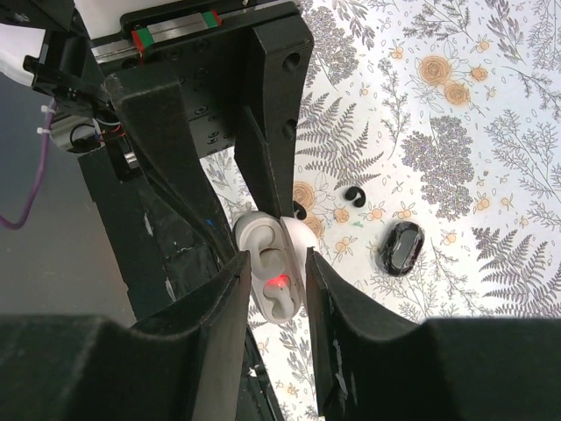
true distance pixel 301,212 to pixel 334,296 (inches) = 12.9
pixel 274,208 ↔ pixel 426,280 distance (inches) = 12.3
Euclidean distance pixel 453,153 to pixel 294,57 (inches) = 14.3
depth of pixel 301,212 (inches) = 16.5
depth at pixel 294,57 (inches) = 5.1
